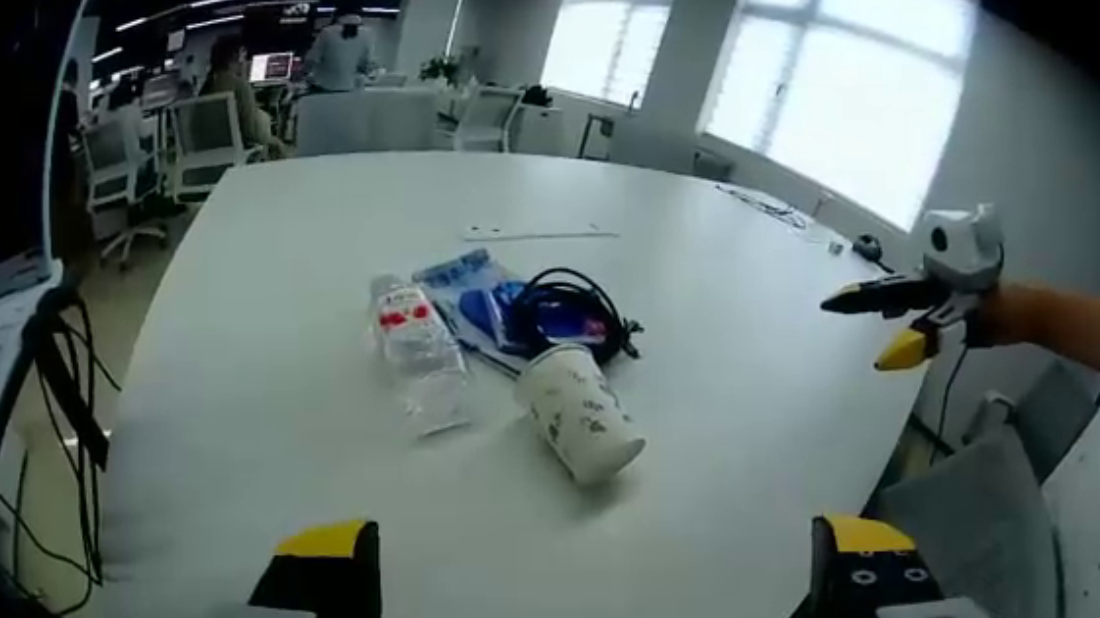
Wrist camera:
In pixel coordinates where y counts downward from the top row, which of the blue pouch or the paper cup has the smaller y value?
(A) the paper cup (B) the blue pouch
(B) the blue pouch
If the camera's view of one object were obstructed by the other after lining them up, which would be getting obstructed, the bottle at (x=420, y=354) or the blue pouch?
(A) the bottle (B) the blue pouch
(B) the blue pouch
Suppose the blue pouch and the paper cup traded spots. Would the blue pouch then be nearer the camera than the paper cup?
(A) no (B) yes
(B) yes
